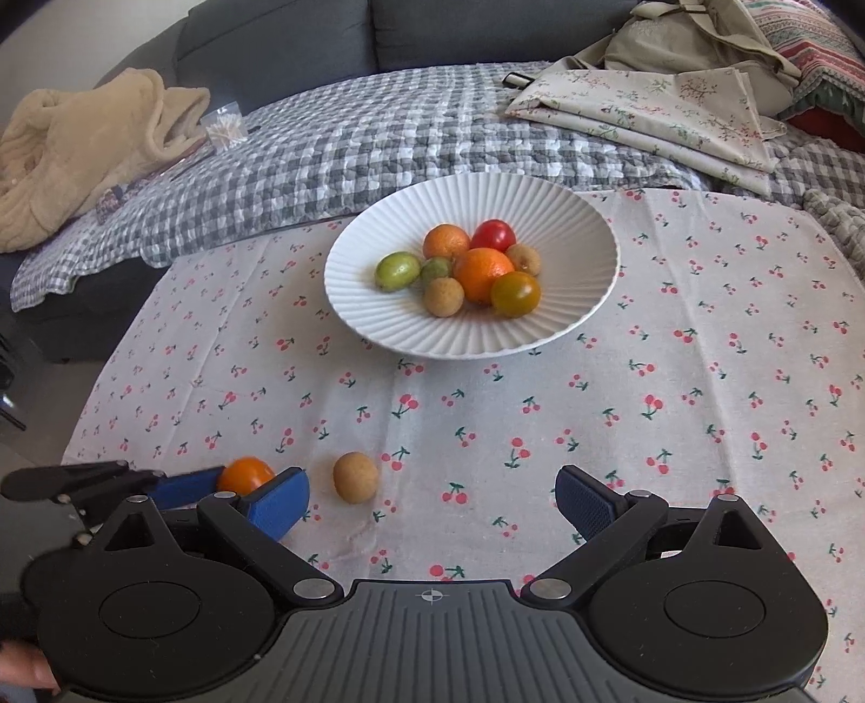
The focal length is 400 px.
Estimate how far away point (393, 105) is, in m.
0.469
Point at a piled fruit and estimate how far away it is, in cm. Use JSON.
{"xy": [485, 269], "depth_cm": 25.9}
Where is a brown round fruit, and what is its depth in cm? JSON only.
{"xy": [443, 296], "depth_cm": 25.8}
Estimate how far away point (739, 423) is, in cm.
19.6
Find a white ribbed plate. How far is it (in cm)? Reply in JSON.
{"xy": [551, 218], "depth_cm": 30.2}
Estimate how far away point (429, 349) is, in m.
0.229
